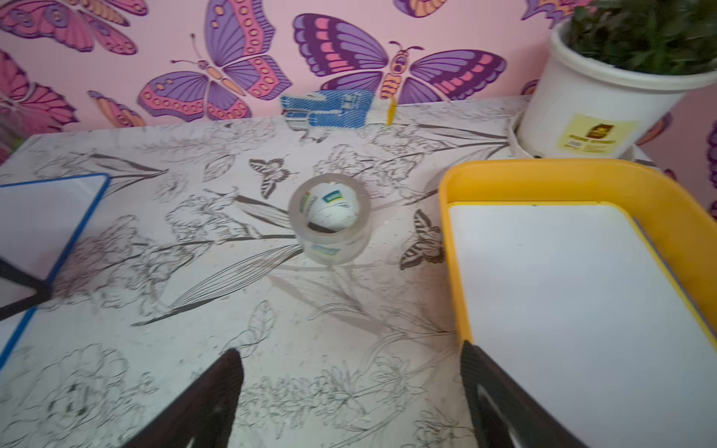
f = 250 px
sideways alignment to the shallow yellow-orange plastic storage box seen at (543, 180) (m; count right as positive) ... +0.23
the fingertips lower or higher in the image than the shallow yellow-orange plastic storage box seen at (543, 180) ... lower
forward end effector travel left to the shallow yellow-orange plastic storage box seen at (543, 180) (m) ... 0.23
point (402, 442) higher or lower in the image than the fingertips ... lower
